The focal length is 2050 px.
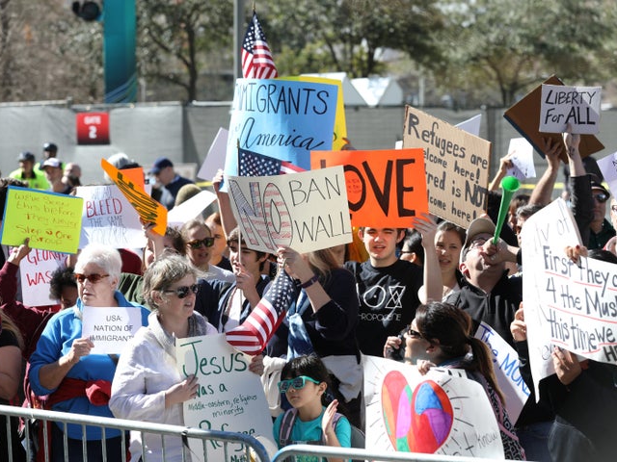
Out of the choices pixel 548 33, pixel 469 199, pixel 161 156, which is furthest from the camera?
pixel 548 33

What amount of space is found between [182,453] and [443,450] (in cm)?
139

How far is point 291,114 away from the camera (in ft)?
43.7

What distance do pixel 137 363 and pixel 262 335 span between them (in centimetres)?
61

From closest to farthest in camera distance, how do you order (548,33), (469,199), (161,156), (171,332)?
(171,332)
(469,199)
(161,156)
(548,33)

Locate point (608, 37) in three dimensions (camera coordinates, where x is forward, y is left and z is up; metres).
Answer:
(66.52, -9.75, 6.30)

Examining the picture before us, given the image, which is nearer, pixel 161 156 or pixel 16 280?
pixel 16 280

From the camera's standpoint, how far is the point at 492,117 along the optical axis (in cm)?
3427

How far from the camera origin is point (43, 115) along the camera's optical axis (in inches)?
1524

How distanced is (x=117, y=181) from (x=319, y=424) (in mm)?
4185

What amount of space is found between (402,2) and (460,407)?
30.3m

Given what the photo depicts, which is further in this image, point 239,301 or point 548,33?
point 548,33

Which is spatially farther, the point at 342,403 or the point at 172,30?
the point at 172,30

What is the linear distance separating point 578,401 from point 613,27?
56522 mm

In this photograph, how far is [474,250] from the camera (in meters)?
11.4

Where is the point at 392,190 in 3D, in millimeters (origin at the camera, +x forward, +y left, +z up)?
(10943, -450, 219)

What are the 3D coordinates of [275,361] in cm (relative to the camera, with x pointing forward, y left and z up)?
(1034, 17, -66)

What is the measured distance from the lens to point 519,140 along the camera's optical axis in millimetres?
17695

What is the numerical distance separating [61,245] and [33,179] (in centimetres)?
1763

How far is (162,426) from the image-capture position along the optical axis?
8542 millimetres

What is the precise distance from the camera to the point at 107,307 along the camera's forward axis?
1003 centimetres

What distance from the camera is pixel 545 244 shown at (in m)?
8.50

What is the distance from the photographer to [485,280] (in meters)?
11.2
